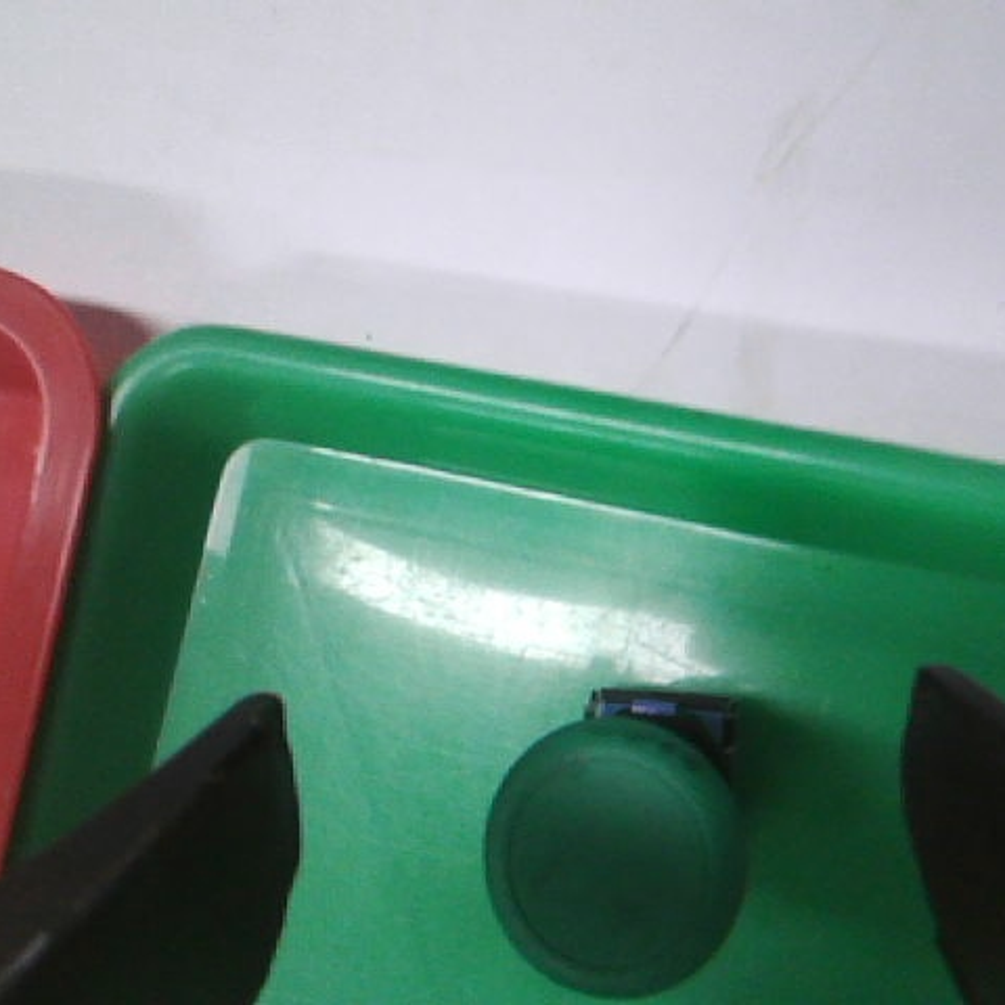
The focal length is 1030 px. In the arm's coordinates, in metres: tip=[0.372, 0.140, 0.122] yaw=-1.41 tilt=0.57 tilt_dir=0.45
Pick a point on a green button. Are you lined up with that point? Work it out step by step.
Green button: at (616, 838)
Where the gripper would land: (654, 740)
Offset right in the picture ≈ -0.006 m
Offset up in the picture ≈ -0.013 m
Picture right, in the arm's axes = (cos(yaw), sin(yaw)) = (cos(-1.41), sin(-1.41)) = (0.160, -0.987)
Picture up, in the arm's axes = (-sin(yaw), cos(yaw)) = (0.987, 0.160)
Move = offset right × picture right + offset up × picture up = -0.006 × (0.160, -0.987) + (-0.013) × (0.987, 0.160) = (-0.014, 0.004) m
Goal = tip + move = (0.372, 0.140) + (-0.014, 0.004) = (0.358, 0.144) m
Length of the move = √((-0.014)² + 0.004²) = 0.015 m
Lined up (within 0.02 m)? 0.015 < 0.02, so yes
